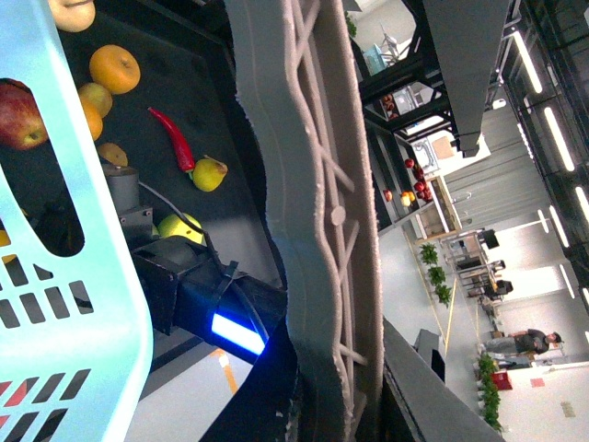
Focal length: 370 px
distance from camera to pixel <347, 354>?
Roughly 6.9 cm from the viewpoint.
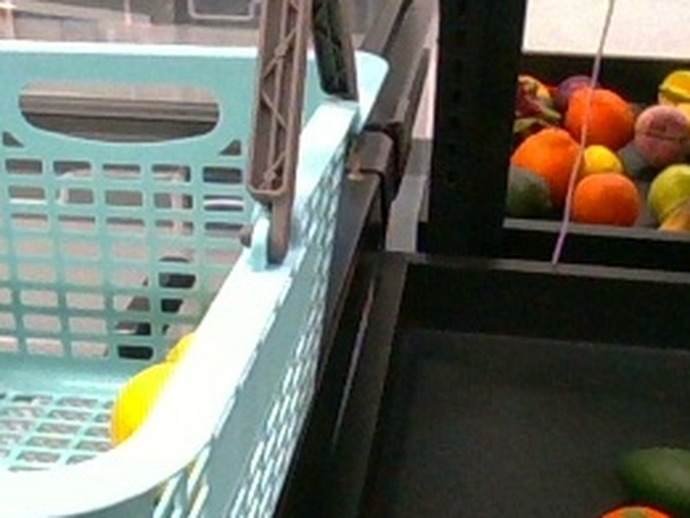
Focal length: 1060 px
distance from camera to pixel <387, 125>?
Roughly 106.1 cm from the viewpoint.
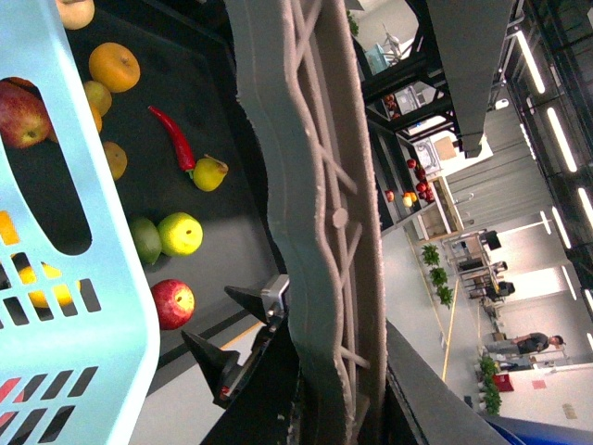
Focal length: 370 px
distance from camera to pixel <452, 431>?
Roughly 5.7 cm from the viewpoint.
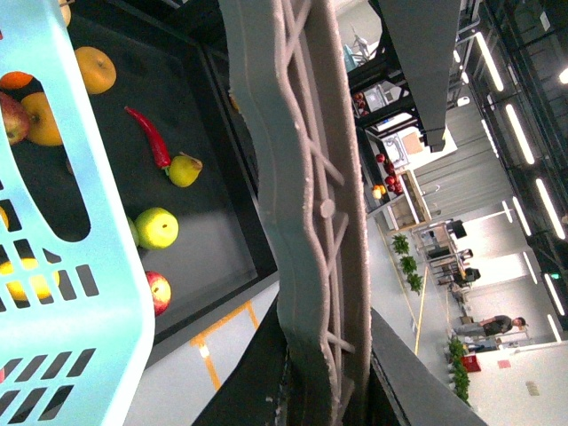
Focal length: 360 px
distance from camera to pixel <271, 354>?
Roughly 6.8 cm from the viewpoint.
